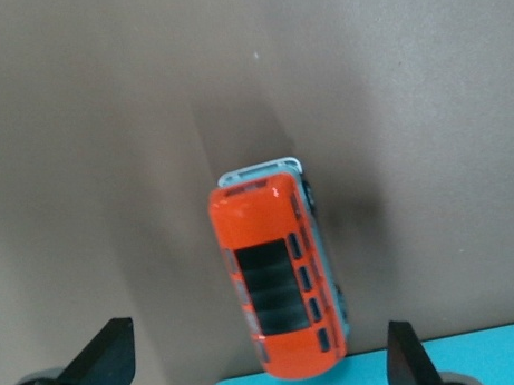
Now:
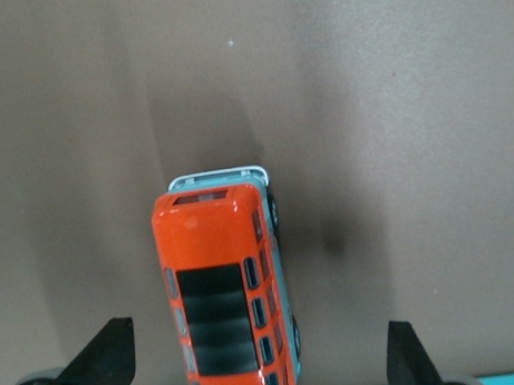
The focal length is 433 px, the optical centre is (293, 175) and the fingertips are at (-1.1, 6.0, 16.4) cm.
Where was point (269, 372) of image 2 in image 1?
[319, 327]
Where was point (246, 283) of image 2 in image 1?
[291, 255]
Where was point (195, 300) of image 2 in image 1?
[252, 273]
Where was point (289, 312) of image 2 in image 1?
[332, 279]
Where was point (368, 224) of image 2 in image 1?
[393, 196]
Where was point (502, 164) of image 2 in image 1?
[508, 129]
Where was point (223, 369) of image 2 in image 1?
[281, 328]
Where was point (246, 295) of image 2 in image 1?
[293, 264]
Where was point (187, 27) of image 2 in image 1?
[218, 46]
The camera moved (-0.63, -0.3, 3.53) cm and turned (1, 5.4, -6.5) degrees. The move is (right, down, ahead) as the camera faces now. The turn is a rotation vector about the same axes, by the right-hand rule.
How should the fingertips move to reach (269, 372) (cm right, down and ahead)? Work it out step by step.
Same point in image 1: (319, 327)
Lens distortion: small
Corrected for the turn = (319, 327) rotated by (-1, -5.4, 6.5) degrees = (260, 335)
Disparity in y = 335 - 372 = -37 px
Pixels from centre = 335 - 175 = 160 px
Depth = (focal length * move down - pixels from centre * move ahead) / disparity = (433 * (-0.3) - 160 * 3.53) / (-37) = (-129.9 - 564.8) / (-37) = -694.7 / (-37) = 18.8 cm
Right of the camera = (x - centre x) * depth / focal length = (269 - 293) * 18.8 / 433 = -1.0 cm
Down from the camera = (y - centre y) * depth / focal length = (372 - 175) * 18.8 / 433 = 8.6 cm
Offset = (right, down, depth) - fingertips = (-1.0, 8.6, 18.8) - (-1.1, 6.0, 16.4) = (0.1, 2.6, 2.4) cm
Would closing now pinch that exact spot? no
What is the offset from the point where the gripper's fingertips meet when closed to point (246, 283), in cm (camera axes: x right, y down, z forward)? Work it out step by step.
Same point in image 1: (291, 255)
Lens distortion: small
Corrected for the turn = (291, 255) rotated by (-1, -5.4, 6.5) degrees = (240, 260)
Disparity in y = 260 - 283 = -23 px
Pixels from centre = 260 - 175 = 85 px
Depth = (focal length * move down - pixels from centre * move ahead) / disparity = (433 * (-0.3) - 85 * 3.53) / (-23) = (-129.9 - 300.05) / (-23) = -429.95 / (-23) = 18.7 cm
Right of the camera = (x - centre x) * depth / focal length = (246 - 293) * 18.7 / 433 = -2.0 cm
Down from the camera = (y - centre y) * depth / focal length = (283 - 175) * 18.7 / 433 = 4.7 cm
Offset = (right, down, depth) - fingertips = (-2.0, 4.7, 18.7) - (-1.1, 6.0, 16.4) = (-0.9, -1.3, 2.3) cm
Would closing now pinch that exact spot? no
